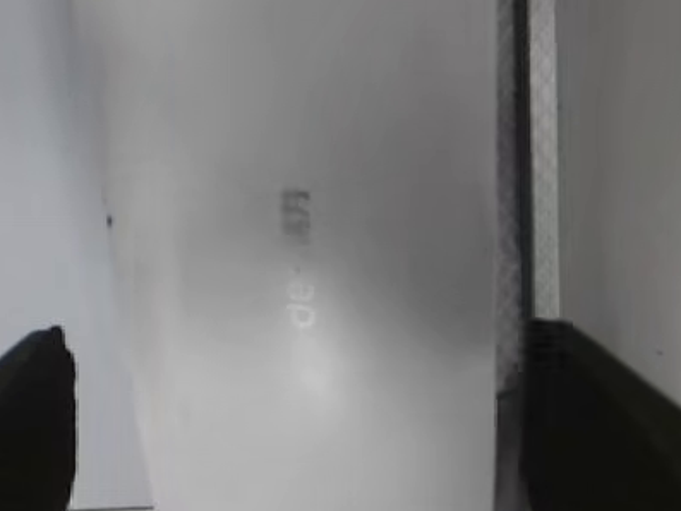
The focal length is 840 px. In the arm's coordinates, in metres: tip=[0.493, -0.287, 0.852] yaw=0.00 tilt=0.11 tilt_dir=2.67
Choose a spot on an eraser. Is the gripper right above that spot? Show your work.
Eraser: pixel (290, 167)
Where the gripper would land: (302, 325)
Error right in the image ≈ -0.002 m
Error up in the image ≈ 0.026 m
Image right, in the arm's axes = (cos(yaw), sin(yaw)) = (cos(0.00), sin(0.00)) = (1.000, 0.000)
Image up, in the arm's axes = (-sin(yaw), cos(yaw)) = (0.000, 1.000)
Move = error right × image right + error up × image up = -0.002 × (1.000, 0.000) + 0.026 × (0.000, 1.000) = (-0.002, 0.026) m
Target = tip + move = (0.493, -0.287) + (-0.002, 0.026) = (0.491, -0.261) m
Length of the move = √((-0.002)² + 0.026²) = 0.026 m
Lined up (within 0.02 m)? 0.026 ≥ 0.02, so no
